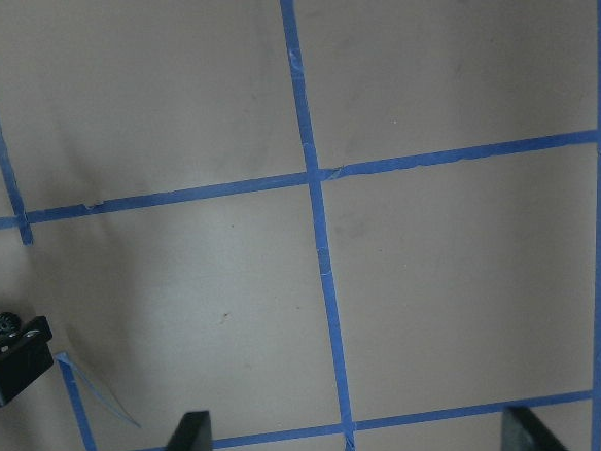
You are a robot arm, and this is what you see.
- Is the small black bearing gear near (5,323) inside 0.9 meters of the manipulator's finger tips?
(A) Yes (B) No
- A
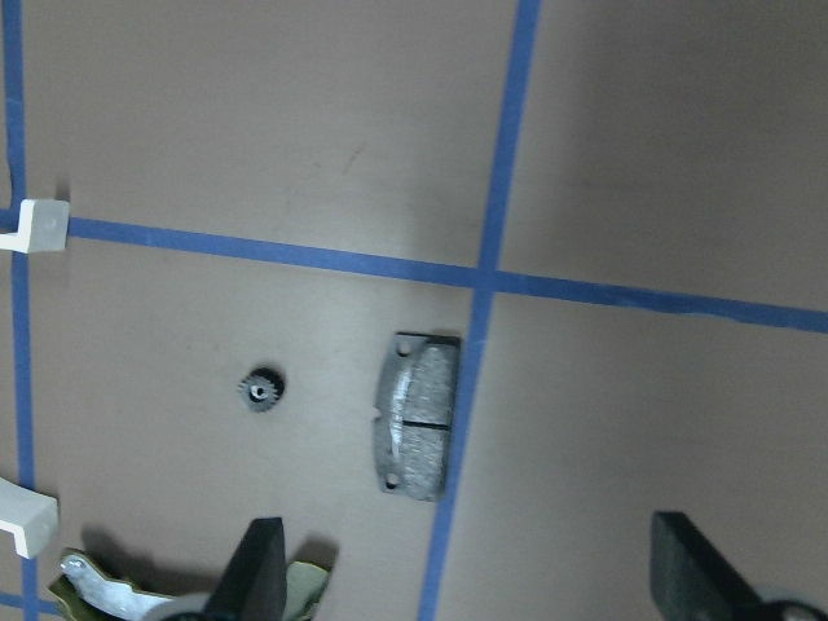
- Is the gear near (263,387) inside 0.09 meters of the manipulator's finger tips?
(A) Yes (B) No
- B
